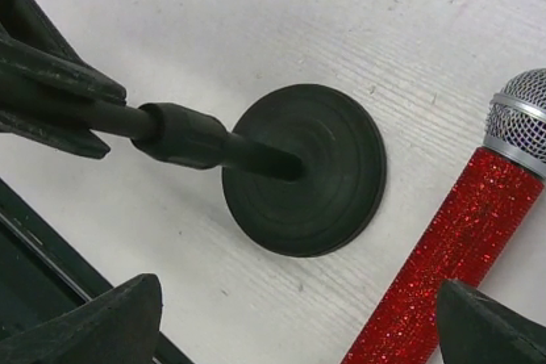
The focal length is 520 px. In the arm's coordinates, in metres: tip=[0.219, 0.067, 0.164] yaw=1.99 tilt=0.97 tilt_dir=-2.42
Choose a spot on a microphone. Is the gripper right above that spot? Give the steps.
Microphone: at (542, 114)
Where the gripper would land: (402, 269)
Error right in the picture: about 0.068 m
Error up in the picture: about 0.072 m
Picture right, in the arm's axes = (cos(yaw), sin(yaw)) = (cos(1.99), sin(1.99)) = (-0.407, 0.913)
Picture up, in the arm's axes = (-sin(yaw), cos(yaw)) = (-0.913, -0.407)
Move = error right * picture right + error up * picture up = 0.068 * (-0.407, 0.913) + 0.072 * (-0.913, -0.407) = (-0.093, 0.033) m
Target = tip + move = (0.219, 0.067) + (-0.093, 0.033) = (0.126, 0.100) m
Length of the move = sqrt((-0.093)^2 + 0.033^2) = 0.099 m
Lined up (within 0.02 m)? 0.099 >= 0.02, so no
